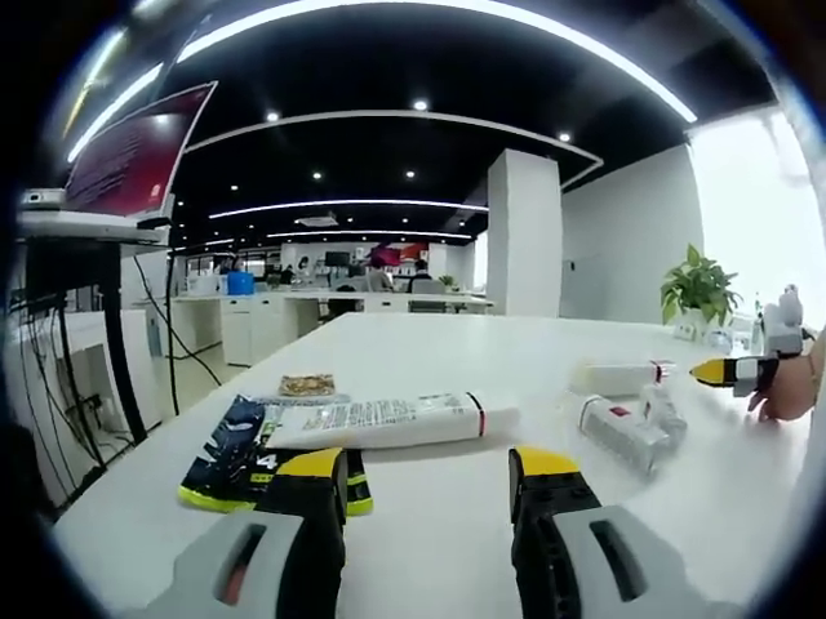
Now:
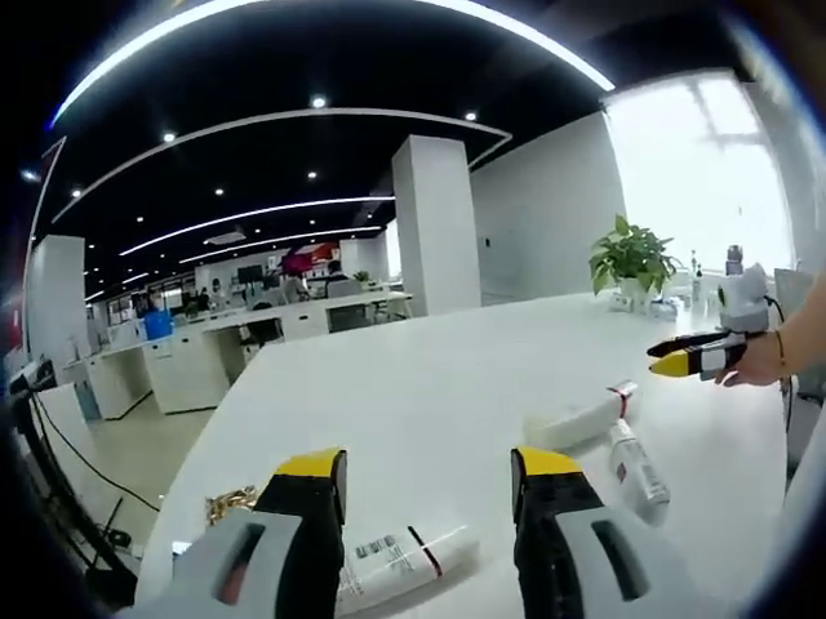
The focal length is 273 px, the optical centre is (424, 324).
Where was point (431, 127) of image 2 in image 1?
[526, 143]
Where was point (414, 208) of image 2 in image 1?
[506, 221]
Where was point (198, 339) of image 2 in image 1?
[279, 303]
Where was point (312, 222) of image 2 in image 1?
[405, 221]
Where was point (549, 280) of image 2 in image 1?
[624, 311]
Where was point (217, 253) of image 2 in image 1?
[307, 234]
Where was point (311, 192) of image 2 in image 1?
[407, 191]
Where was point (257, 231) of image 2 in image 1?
[349, 220]
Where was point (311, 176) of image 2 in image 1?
[409, 175]
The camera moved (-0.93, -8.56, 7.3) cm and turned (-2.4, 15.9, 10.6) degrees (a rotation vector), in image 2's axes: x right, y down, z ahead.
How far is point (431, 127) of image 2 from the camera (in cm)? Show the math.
Match in image 1: (526, 143)
Lens distortion: too large to triangulate
Estimated depth ≈ 253.2 cm
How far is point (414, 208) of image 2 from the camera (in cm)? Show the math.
Match in image 1: (506, 221)
Lens distortion: too large to triangulate
Estimated depth ≈ 258.7 cm
